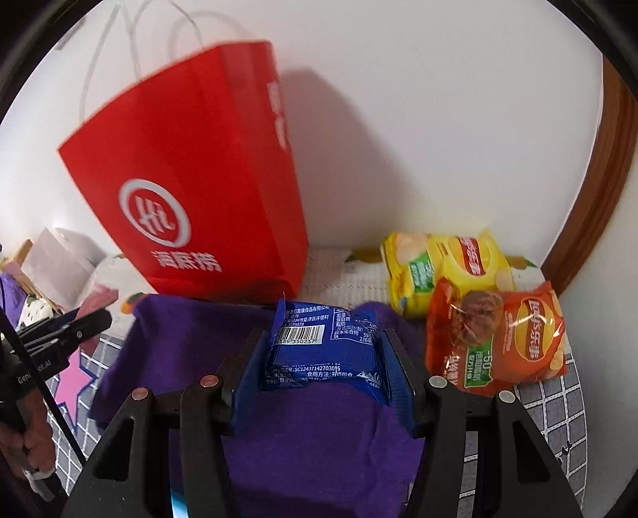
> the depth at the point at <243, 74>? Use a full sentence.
The distance between the lens and the point at <243, 74> is 11.6 centimetres.
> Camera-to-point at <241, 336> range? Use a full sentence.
From where the picture was taken, the point at <241, 336> is about 25.3 centimetres away.
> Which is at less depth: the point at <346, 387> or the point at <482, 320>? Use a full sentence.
Of the point at <346, 387> and the point at <482, 320>, nearest the camera position is the point at <482, 320>.
